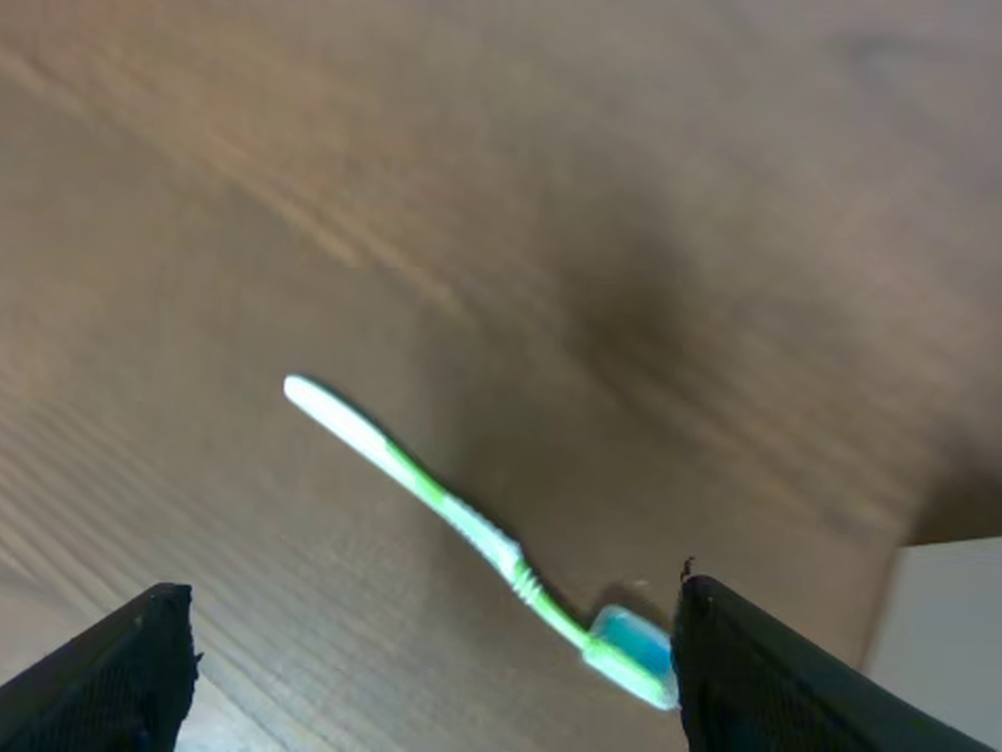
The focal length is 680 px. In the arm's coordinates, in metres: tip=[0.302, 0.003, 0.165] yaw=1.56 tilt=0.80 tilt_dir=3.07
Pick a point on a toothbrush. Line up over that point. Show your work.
Toothbrush: at (627, 646)
Spot straight below the gripper: (384, 617)
Error right in the picture: about 0.090 m
Error up in the picture: about -0.009 m
Picture right, in the arm's axes = (cos(yaw), sin(yaw)) = (cos(1.56), sin(1.56)) = (0.011, 1.000)
Picture up, in the arm's axes = (-sin(yaw), cos(yaw)) = (-1.000, 0.011)
Move = error right * picture right + error up * picture up = 0.090 * (0.011, 1.000) + (-0.009) * (-1.000, 0.011) = (0.010, 0.090) m
Goal = tip + move = (0.302, 0.003) + (0.010, 0.090) = (0.312, 0.093) m
Length of the move = sqrt(0.010^2 + 0.090^2) = 0.091 m
Lined up before moving (within 0.02 m)? 0.091 >= 0.02, so no
